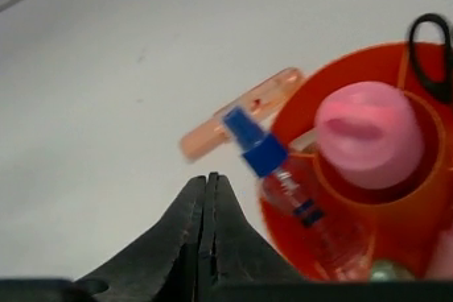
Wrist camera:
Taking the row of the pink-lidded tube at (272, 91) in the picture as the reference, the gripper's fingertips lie below it.
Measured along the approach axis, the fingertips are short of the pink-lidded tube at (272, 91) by 21.2 cm.
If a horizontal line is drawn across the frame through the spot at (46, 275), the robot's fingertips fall above it.
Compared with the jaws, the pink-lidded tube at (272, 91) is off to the right.
